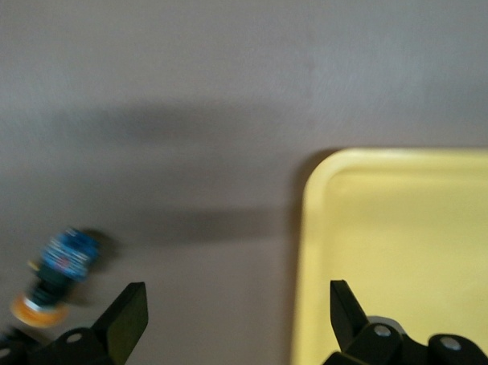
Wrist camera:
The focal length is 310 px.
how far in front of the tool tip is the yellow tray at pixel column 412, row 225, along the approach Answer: 118 millimeters
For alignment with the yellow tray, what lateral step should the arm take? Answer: right: 152 millimeters
